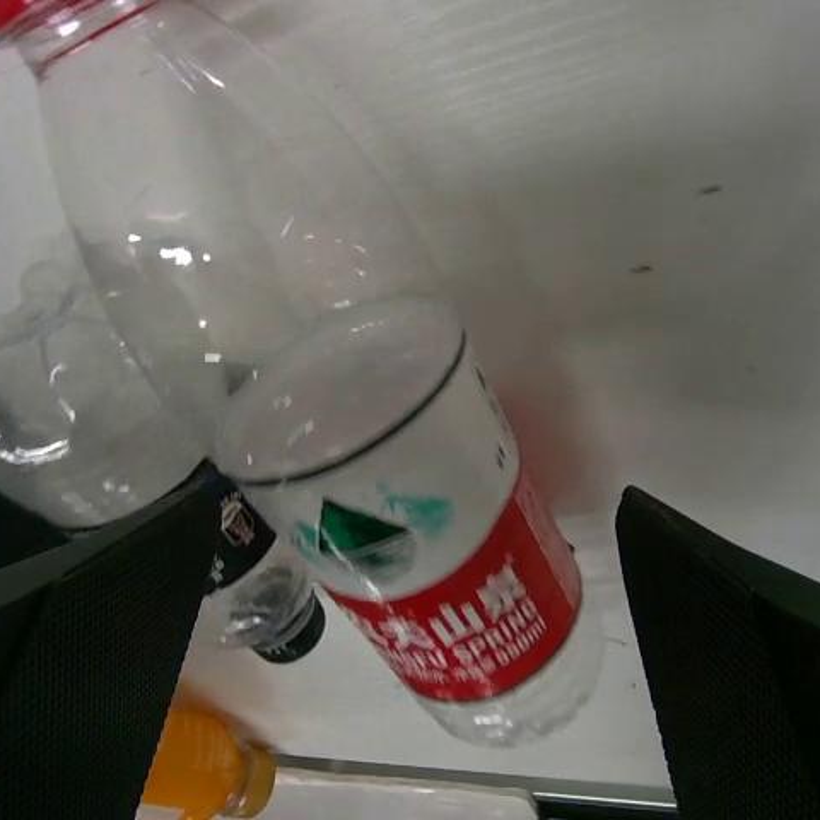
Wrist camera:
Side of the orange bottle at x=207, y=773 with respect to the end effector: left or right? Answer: left
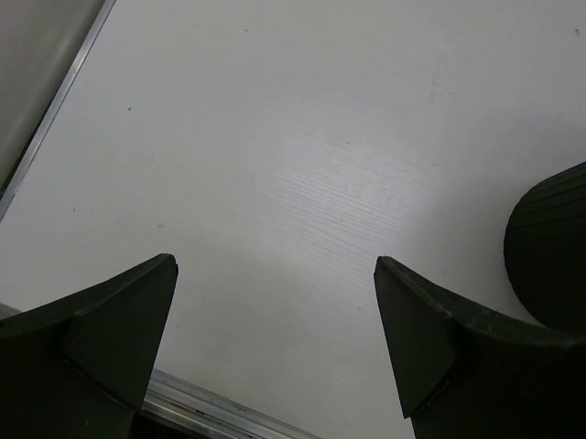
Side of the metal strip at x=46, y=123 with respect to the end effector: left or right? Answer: left
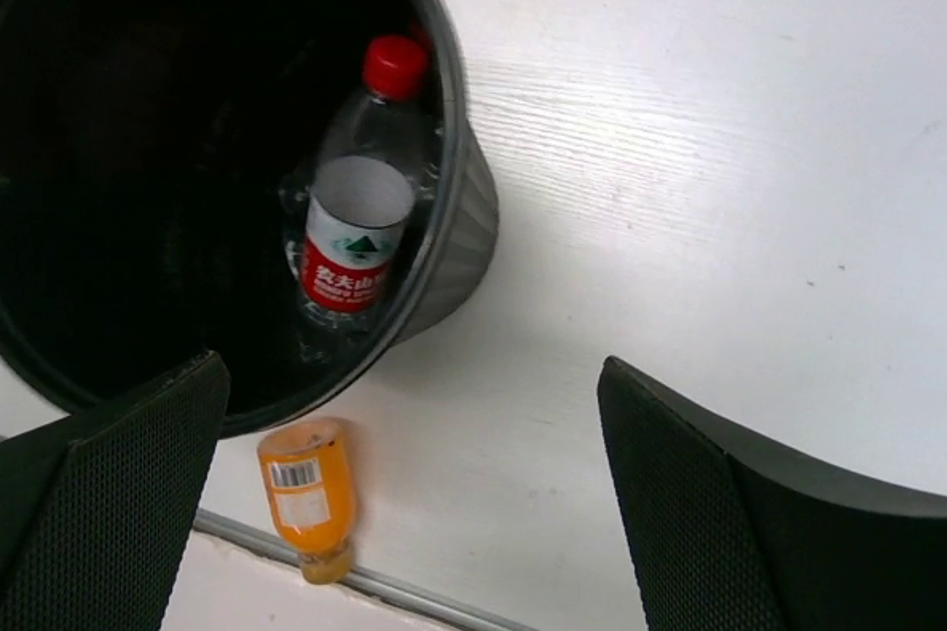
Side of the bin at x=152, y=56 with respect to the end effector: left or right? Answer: left
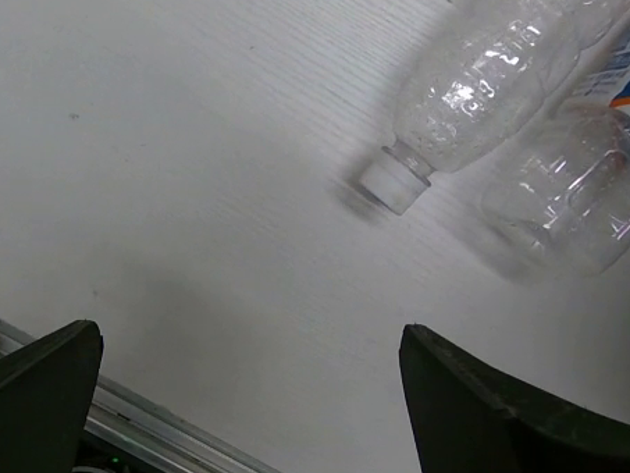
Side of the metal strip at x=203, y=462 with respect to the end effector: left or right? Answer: left
